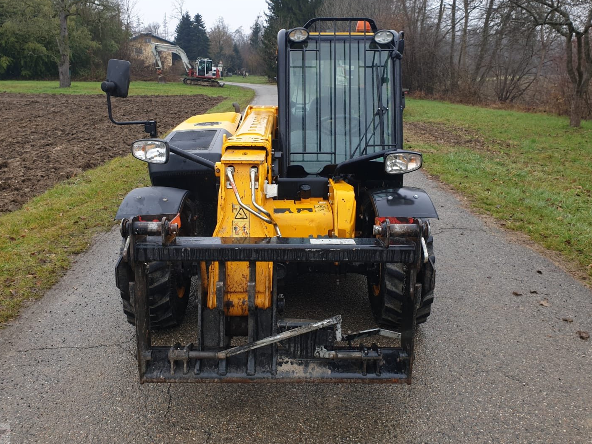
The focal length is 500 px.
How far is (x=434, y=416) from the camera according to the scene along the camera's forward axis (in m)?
3.13

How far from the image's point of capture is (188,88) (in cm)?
3819

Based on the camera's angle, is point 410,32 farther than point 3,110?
Yes

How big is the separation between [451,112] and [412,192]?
22183mm

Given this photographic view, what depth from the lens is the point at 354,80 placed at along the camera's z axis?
15.7 ft

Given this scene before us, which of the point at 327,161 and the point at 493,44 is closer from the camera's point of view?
the point at 327,161

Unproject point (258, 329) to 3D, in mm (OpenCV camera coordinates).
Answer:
(-234, 656, 3094)

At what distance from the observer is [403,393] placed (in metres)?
3.33

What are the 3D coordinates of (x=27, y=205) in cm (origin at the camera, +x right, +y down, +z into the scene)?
(-411, -26, 760)

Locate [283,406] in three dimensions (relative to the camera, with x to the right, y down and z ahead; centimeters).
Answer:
(-8, 116, 317)

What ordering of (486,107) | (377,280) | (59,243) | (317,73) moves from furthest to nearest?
(486,107) > (59,243) > (317,73) > (377,280)

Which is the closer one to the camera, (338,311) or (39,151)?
(338,311)

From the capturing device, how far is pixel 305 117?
15.4ft

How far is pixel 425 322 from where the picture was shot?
425 cm

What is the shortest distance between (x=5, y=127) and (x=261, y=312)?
51.5 feet

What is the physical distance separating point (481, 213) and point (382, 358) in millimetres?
5480

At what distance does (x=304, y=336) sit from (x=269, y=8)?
5019 cm

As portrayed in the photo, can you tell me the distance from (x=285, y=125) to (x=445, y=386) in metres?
2.58

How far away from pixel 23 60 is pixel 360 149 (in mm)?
49584

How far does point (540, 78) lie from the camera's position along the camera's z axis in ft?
99.6

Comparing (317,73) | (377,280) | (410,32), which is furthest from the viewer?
(410,32)

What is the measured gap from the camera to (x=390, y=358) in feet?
9.76

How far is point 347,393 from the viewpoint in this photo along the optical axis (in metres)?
3.32
